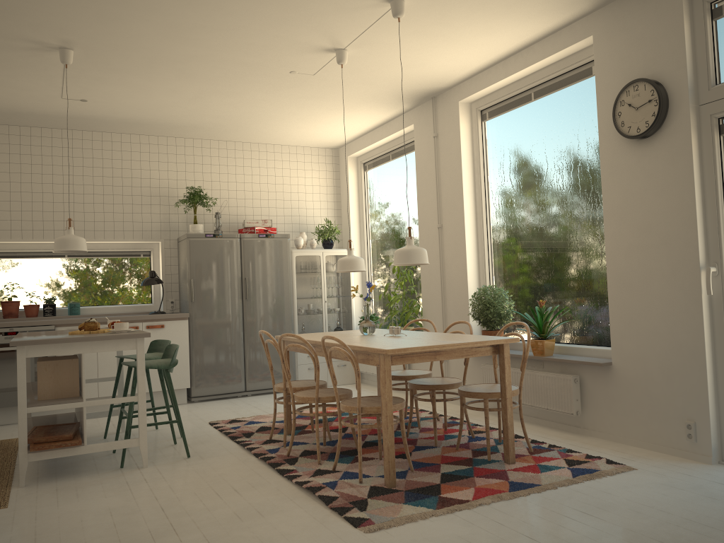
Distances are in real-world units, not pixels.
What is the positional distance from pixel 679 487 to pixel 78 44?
15.3 feet

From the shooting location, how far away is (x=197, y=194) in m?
6.72

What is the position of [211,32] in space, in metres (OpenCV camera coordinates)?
(-1.04, -1.62, 4.33)

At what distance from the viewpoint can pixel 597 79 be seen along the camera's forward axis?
4248 millimetres

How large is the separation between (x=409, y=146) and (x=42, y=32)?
3692 millimetres

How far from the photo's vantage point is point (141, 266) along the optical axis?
6966 mm

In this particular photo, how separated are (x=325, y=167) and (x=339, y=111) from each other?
5.20 feet

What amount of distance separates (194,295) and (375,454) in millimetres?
3198

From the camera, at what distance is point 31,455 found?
3740 millimetres

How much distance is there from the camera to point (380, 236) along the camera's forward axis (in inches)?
291

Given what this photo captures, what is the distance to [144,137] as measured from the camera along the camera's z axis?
689 cm

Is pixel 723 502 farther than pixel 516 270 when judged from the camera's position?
No

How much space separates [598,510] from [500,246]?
285 cm

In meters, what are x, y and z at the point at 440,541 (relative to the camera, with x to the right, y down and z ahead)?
(0.33, 1.16, 2.64)

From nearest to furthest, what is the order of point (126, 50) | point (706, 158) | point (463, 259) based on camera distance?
1. point (706, 158)
2. point (126, 50)
3. point (463, 259)

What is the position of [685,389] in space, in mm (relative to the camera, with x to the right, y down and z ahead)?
(1912, 727, 3707)

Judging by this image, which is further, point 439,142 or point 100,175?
point 100,175

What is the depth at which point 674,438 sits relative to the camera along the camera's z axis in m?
3.78

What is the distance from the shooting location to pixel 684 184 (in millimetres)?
3689

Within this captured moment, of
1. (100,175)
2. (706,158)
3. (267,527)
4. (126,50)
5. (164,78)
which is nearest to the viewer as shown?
(267,527)

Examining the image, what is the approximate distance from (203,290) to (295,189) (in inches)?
71.9

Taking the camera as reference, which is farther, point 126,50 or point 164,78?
point 164,78

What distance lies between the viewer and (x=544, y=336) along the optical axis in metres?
4.68
